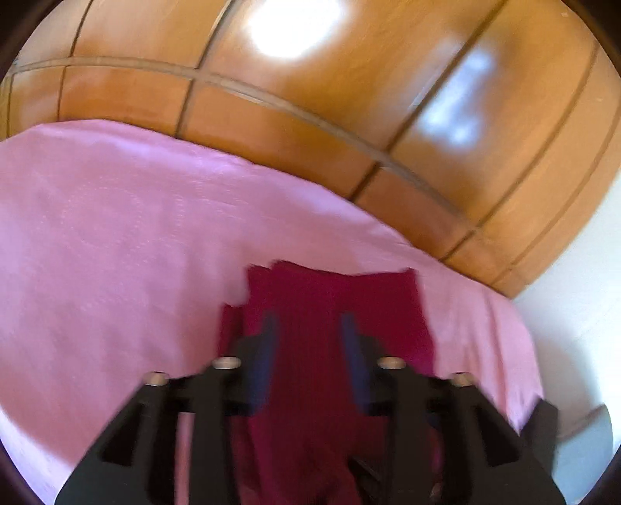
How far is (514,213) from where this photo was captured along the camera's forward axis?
0.529 m

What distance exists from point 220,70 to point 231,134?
13.5cm

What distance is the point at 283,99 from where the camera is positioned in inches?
14.20

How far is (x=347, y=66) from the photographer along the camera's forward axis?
31.6 cm

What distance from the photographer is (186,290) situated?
0.705 feet

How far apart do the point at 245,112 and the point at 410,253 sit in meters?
0.466

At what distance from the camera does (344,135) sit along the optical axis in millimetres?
416

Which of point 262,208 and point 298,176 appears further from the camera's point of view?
point 298,176

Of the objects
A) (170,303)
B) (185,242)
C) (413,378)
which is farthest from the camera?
(185,242)

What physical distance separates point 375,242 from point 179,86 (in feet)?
1.662

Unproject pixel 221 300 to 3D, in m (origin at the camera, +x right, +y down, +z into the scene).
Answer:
(-0.093, 0.043, 0.230)

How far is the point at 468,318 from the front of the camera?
489 millimetres

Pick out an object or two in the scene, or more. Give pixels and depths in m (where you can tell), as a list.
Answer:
- pink bedspread (117,233): 0.201 m
- garment (334,303)
- white floor (575,330)

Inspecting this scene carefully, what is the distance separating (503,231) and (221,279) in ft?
2.625

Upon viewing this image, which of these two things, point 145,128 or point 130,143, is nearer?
point 130,143

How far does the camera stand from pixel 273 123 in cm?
39.3

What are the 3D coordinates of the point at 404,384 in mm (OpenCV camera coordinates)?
(29, 39, 63)

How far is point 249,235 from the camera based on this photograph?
0.998ft
